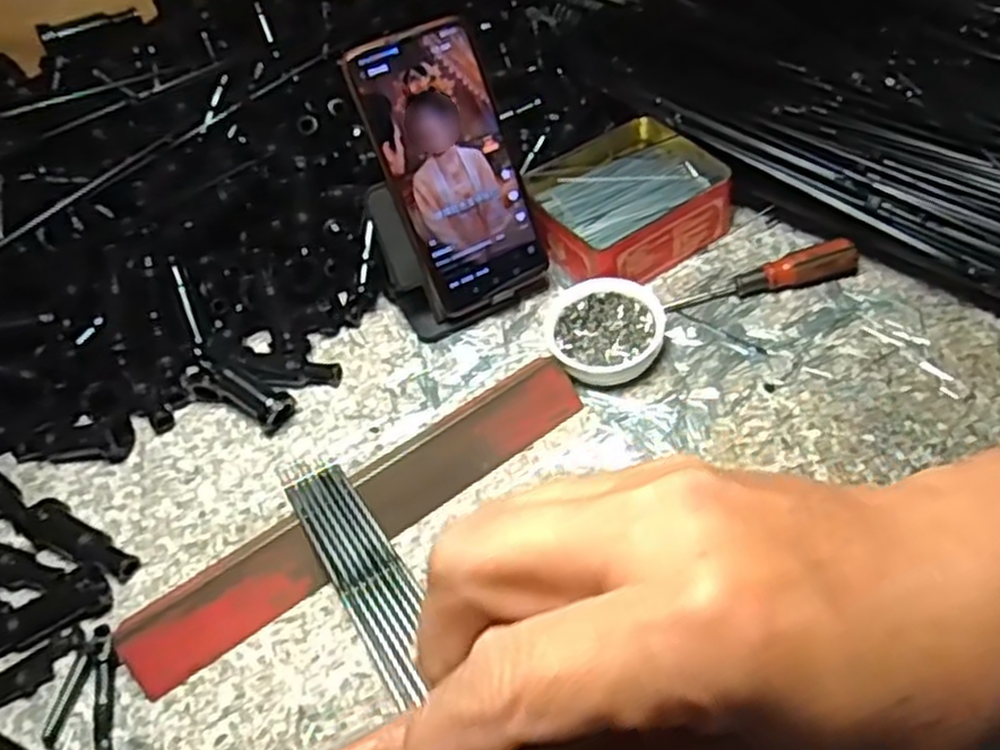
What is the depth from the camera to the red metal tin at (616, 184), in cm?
57.2
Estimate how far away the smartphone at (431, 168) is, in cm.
49.7
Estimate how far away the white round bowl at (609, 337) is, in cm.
50.8
